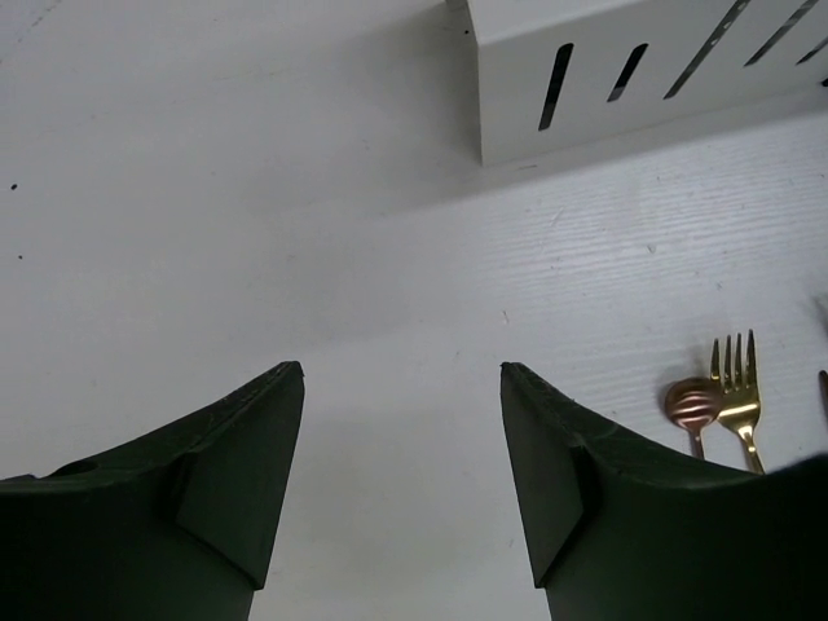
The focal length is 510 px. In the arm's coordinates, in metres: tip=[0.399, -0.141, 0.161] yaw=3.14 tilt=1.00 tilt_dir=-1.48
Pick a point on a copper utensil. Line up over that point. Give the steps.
Copper utensil: at (740, 413)
Spot straight below the gripper: (443, 371)
Offset right in the image ≈ 0.158 m
Offset up in the image ≈ -0.024 m
Image right, in the arm's axes = (cos(yaw), sin(yaw)) = (cos(3.14), sin(3.14)) = (-1.000, 0.002)
Image up, in the arm's axes = (-sin(yaw), cos(yaw)) = (-0.002, -1.000)
Move = offset right × image right + offset up × image up = 0.158 × (-1.000, 0.002) + (-0.024) × (-0.002, -1.000) = (-0.158, 0.024) m
Target = tip + move = (0.399, -0.141) + (-0.158, 0.024) = (0.241, -0.117) m
Distance to move = √((-0.158)² + 0.024²) = 0.160 m
Lined up before the move (within 0.02 m)? 0.160 ≥ 0.02, so no
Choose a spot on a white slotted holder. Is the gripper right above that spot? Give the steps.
White slotted holder: at (522, 35)
Spot straight below the gripper: (443, 371)
Offset right in the image ≈ 0.040 m
Offset up in the image ≈ 0.113 m
Image right, in the arm's axes = (cos(yaw), sin(yaw)) = (cos(3.14), sin(3.14)) = (-1.000, 0.002)
Image up, in the arm's axes = (-sin(yaw), cos(yaw)) = (-0.002, -1.000)
Move = offset right × image right + offset up × image up = 0.040 × (-1.000, 0.002) + 0.113 × (-0.002, -1.000) = (-0.040, -0.113) m
Target = tip + move = (0.399, -0.141) + (-0.040, -0.113) = (0.359, -0.254) m
Distance to move = √((-0.040)² + (-0.113)²) = 0.120 m
Lined up (within 0.02 m)? 0.120 ≥ 0.02, so no
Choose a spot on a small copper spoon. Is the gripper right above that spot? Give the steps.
Small copper spoon: at (694, 401)
Spot straight below the gripper: (443, 371)
Offset right in the image ≈ 0.132 m
Offset up in the image ≈ -0.017 m
Image right, in the arm's axes = (cos(yaw), sin(yaw)) = (cos(3.14), sin(3.14)) = (-1.000, 0.002)
Image up, in the arm's axes = (-sin(yaw), cos(yaw)) = (-0.002, -1.000)
Move = offset right × image right + offset up × image up = 0.132 × (-1.000, 0.002) + (-0.017) × (-0.002, -1.000) = (-0.132, 0.017) m
Target = tip + move = (0.399, -0.141) + (-0.132, 0.017) = (0.267, -0.124) m
Distance to move = √((-0.132)² + 0.017²) = 0.133 m
Lined up (within 0.02 m)? 0.133 ≥ 0.02, so no
